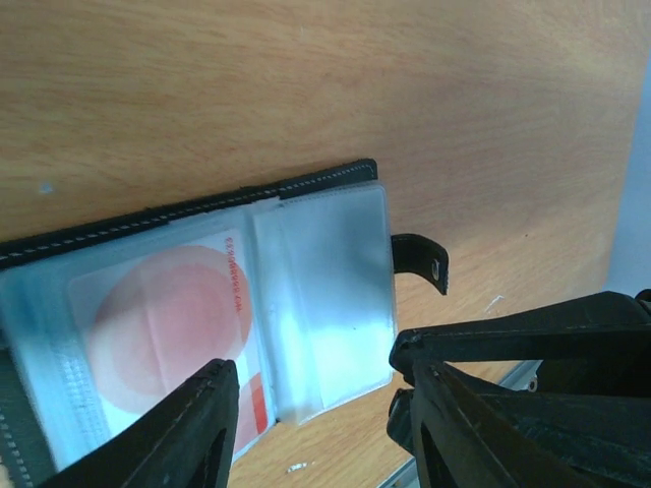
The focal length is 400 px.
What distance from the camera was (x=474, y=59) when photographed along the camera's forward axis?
0.754ft

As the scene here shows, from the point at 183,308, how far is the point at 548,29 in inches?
12.58

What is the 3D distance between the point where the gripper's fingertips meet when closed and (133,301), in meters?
0.058

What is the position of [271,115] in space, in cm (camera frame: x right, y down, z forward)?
(-1.9, -4.6, 14.6)

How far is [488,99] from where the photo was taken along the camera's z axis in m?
0.249

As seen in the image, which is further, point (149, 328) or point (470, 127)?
point (470, 127)

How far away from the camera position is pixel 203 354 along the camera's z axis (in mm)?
131

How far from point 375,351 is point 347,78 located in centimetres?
11.8

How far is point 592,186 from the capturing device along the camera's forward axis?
1.437ft

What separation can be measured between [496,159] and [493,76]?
5.4 centimetres

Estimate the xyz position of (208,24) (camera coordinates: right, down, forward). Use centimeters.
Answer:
(-3.6, -6.8, 12.4)

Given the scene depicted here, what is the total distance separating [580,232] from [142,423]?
490mm

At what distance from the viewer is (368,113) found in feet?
0.590

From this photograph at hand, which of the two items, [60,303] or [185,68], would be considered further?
[185,68]

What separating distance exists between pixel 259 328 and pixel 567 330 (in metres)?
0.104

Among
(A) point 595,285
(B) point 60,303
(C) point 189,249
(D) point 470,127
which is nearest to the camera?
(B) point 60,303

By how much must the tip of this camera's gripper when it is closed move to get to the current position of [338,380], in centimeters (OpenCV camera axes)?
(0.6, 2.6, 7.6)

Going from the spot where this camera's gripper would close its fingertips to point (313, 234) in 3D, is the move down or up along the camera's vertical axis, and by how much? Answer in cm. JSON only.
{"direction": "up", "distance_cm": 3.6}

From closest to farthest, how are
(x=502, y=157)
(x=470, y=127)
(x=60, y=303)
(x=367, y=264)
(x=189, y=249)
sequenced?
(x=60, y=303)
(x=189, y=249)
(x=367, y=264)
(x=470, y=127)
(x=502, y=157)

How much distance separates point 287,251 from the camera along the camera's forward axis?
15.1 cm

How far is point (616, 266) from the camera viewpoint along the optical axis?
584mm

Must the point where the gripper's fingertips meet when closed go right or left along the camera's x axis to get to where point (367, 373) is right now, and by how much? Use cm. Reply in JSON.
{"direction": "right", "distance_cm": 1.9}

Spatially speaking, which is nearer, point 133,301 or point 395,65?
point 133,301

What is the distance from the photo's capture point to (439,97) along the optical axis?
0.701 feet

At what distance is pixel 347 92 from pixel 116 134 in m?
0.095

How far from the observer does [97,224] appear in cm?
11.3

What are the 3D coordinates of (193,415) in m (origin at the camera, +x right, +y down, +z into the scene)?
(-0.022, 0.030, 0.069)
